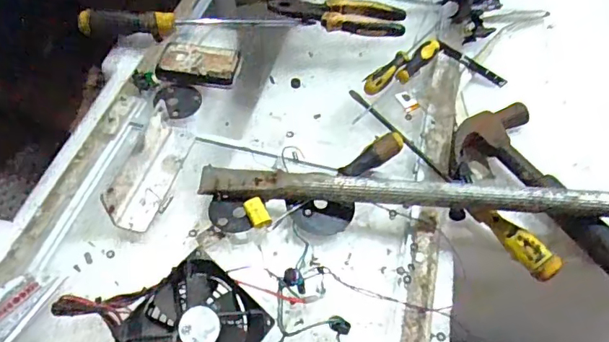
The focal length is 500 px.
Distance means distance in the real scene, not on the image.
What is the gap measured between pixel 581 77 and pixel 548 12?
0.415 feet

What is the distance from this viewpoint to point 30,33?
3.563 ft

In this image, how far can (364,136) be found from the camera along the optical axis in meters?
0.58

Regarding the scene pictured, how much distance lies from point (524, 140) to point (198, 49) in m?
0.41

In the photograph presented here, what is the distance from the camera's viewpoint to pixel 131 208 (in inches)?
20.11

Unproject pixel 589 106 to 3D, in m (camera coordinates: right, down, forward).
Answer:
(0.341, -0.077, 0.600)

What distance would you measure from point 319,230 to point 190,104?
9.06 inches

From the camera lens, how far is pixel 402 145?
57.2cm

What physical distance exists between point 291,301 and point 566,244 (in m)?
0.28

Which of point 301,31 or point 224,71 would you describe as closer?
point 224,71

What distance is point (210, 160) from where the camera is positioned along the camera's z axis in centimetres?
55.4

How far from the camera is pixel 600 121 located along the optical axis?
1.913ft

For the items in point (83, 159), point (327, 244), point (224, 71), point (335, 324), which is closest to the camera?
point (335, 324)

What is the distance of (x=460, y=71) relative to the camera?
654 millimetres

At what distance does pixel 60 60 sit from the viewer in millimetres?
1125

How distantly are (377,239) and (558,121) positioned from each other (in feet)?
0.90

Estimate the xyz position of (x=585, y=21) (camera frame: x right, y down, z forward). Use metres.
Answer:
(0.380, -0.202, 0.680)

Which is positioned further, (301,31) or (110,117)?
(301,31)

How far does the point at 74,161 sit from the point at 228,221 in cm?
19.1

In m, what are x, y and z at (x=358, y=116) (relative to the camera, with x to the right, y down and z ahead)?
(0.064, -0.065, 0.597)

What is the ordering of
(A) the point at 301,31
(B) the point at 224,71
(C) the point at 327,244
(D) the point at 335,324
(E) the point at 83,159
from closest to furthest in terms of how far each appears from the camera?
(D) the point at 335,324 < (C) the point at 327,244 < (E) the point at 83,159 < (B) the point at 224,71 < (A) the point at 301,31

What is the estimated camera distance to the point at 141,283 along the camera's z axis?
46.6 centimetres

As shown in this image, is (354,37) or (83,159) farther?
(354,37)
